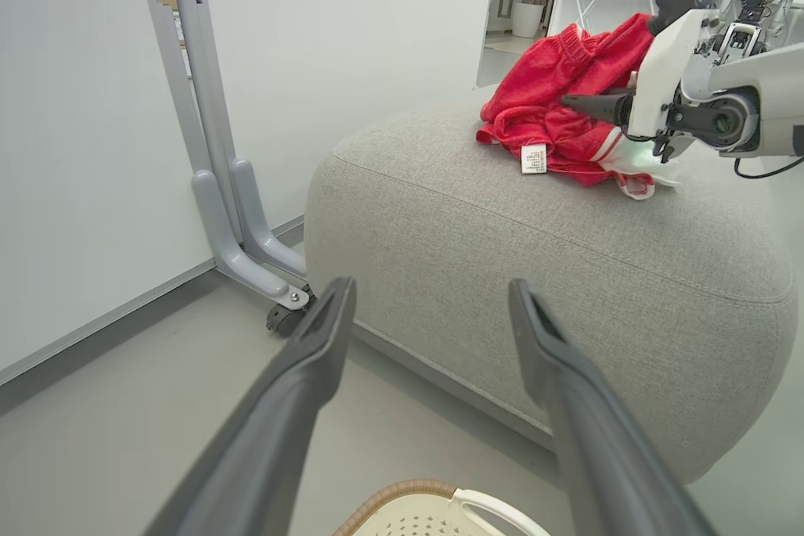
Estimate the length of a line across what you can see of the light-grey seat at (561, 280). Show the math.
Real size ≈ 56.5 cm
Edge pixels: (306, 205), (792, 349)
Apparent size = sqrt((792 - 306)^2 + (349 - 205)^2) = 507 px
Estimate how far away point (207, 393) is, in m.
0.599
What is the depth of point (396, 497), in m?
0.369
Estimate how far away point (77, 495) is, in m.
0.462
